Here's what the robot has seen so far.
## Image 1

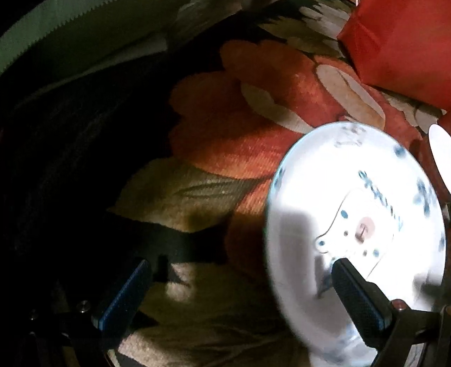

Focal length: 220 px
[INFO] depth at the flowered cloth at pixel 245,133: 0.176 m.
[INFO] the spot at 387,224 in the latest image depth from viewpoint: 0.155 m.
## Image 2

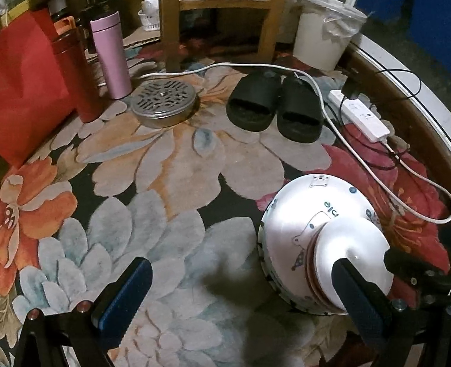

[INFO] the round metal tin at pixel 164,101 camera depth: 0.401 m.
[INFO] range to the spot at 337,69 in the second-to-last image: 0.238 m.
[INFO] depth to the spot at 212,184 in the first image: 0.156 m.
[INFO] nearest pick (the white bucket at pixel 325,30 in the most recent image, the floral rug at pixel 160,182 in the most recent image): The floral rug.
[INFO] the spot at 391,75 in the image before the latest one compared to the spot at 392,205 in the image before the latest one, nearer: The spot at 392,205 in the image before the latest one.
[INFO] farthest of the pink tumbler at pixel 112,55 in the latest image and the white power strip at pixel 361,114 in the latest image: The white power strip.
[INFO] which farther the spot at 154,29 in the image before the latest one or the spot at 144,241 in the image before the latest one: The spot at 154,29 in the image before the latest one.
